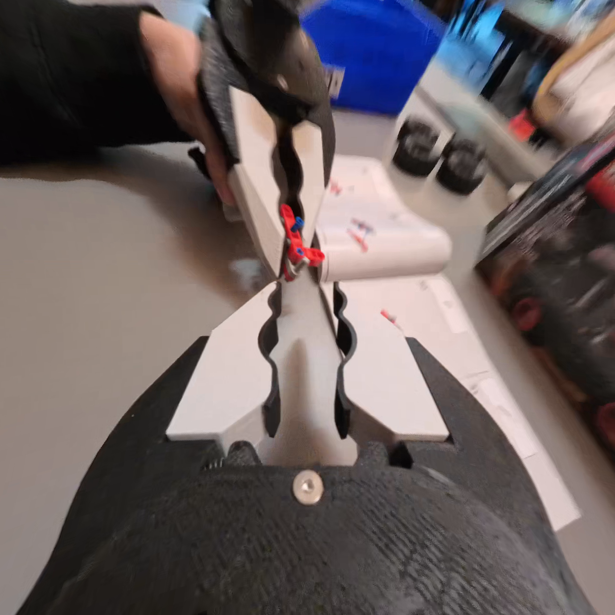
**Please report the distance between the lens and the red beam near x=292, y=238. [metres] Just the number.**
0.154

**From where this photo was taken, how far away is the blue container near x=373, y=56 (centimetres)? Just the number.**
34.1

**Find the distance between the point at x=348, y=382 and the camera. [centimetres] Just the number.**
7.6

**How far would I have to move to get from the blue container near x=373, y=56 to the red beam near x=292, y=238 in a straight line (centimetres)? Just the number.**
35.8

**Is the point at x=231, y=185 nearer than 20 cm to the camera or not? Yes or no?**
Yes

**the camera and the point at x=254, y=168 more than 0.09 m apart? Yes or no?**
Yes

